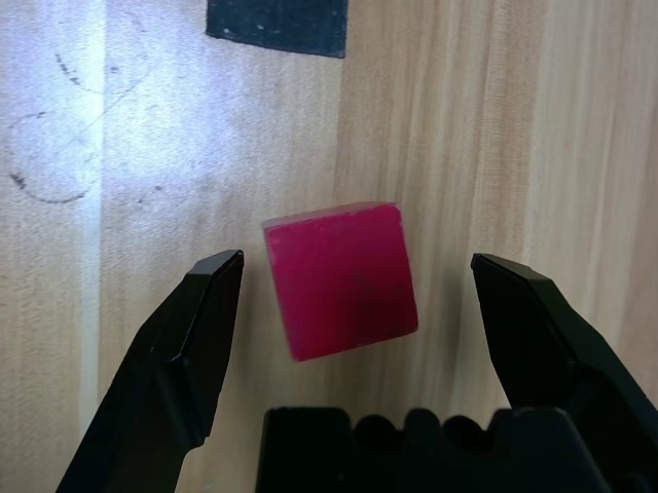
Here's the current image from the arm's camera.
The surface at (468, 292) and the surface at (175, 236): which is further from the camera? surface at (468, 292)
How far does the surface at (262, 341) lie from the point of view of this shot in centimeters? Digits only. 15.2
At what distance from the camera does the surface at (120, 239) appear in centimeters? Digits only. 14.1
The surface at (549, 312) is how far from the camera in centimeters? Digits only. 9.0
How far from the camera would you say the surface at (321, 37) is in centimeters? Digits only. 14.8
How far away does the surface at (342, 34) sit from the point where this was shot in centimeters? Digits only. 14.9
